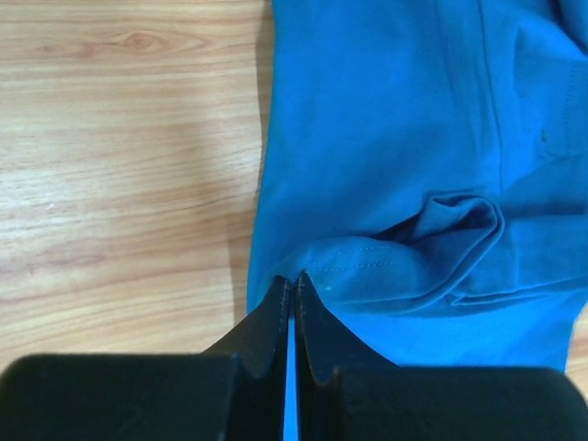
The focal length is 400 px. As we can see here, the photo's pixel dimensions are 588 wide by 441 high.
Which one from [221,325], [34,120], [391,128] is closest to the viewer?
[34,120]

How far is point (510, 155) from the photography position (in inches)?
6.77

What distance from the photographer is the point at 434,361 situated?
198 mm

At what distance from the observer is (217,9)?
14.4 cm

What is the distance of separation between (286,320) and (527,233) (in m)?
0.141

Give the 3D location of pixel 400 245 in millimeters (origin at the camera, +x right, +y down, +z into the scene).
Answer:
(43, 10, 161)

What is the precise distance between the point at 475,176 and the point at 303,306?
10.3 centimetres

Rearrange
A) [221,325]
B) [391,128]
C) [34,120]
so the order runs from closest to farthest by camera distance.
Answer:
[34,120] < [391,128] < [221,325]

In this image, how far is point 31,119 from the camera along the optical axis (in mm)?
137

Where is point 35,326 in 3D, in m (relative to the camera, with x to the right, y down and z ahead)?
(-0.103, 0.042, 0.158)

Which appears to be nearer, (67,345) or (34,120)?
(34,120)

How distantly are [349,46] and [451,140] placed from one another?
2.16 inches

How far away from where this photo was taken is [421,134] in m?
0.161

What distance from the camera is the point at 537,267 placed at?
17.8 cm

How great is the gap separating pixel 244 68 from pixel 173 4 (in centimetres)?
3.2

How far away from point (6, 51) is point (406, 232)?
0.157 m

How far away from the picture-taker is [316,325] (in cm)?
9.5

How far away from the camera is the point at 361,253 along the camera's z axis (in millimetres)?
155

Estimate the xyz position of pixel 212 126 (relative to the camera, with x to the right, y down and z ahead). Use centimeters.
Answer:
(-3.1, -3.6, 15.5)

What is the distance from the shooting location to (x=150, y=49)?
0.141 meters

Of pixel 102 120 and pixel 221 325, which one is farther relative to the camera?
pixel 221 325

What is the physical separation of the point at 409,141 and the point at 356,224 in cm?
3.9

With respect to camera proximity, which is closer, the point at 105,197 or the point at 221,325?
the point at 105,197
